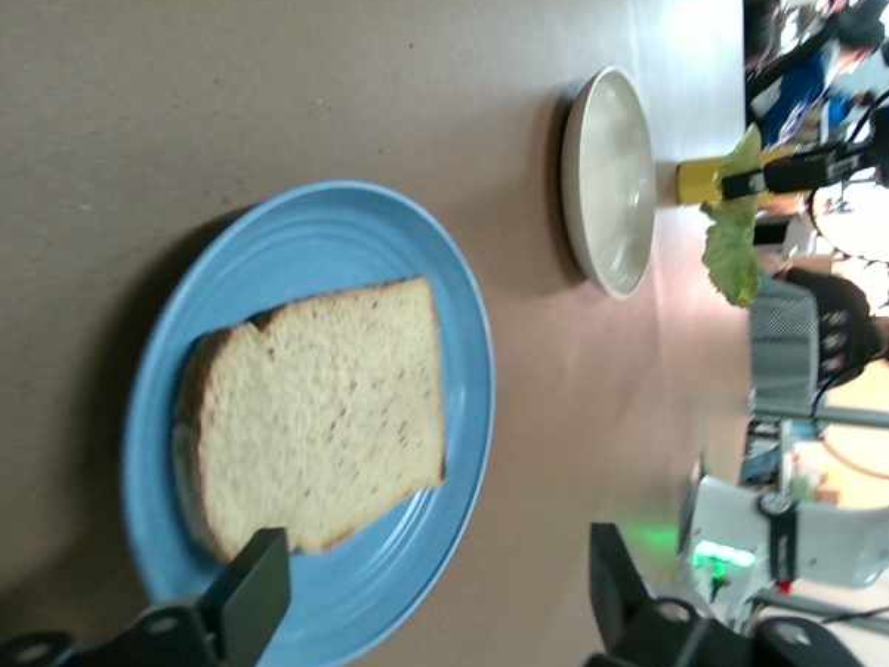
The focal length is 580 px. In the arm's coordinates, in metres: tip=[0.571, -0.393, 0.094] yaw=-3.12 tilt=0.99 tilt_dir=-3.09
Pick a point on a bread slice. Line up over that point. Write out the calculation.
Bread slice: at (311, 428)
Spot straight below the gripper: (267, 493)
Offset right in the picture ≈ 0.021 m
Offset up in the picture ≈ 0.020 m
Picture right, in the arm's axes = (cos(yaw), sin(yaw)) = (cos(-3.12), sin(-3.12)) = (-1.000, -0.022)
Picture up, in the arm's axes = (-sin(yaw), cos(yaw)) = (0.022, -1.000)
Move = offset right × picture right + offset up × picture up = 0.021 × (-1.000, -0.022) + 0.020 × (0.022, -1.000) = (-0.021, -0.020) m
New position = tip + move = (0.571, -0.393) + (-0.021, -0.020) = (0.550, -0.413) m
Distance to move = √((-0.021)² + (-0.020)²) = 0.029 m
Lined up before moving (within 0.02 m)? 0.029 ≥ 0.02, so no
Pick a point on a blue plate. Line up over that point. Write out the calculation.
Blue plate: at (320, 238)
Spot straight below the gripper: (267, 493)
Offset right in the picture ≈ 0.040 m
Offset up in the picture ≈ 0.095 m
Picture right, in the arm's axes = (cos(yaw), sin(yaw)) = (cos(-3.12), sin(-3.12)) = (-1.000, -0.022)
Picture up, in the arm's axes = (-sin(yaw), cos(yaw)) = (0.022, -1.000)
Move = offset right × picture right + offset up × picture up = 0.040 × (-1.000, -0.022) + 0.095 × (0.022, -1.000) = (-0.038, -0.096) m
New position = tip + move = (0.571, -0.393) + (-0.038, -0.096) = (0.533, -0.489) m
Distance to move = √((-0.038)² + (-0.096)²) = 0.103 m
Lined up before moving (within 0.02 m)? 0.103 ≥ 0.02, so no
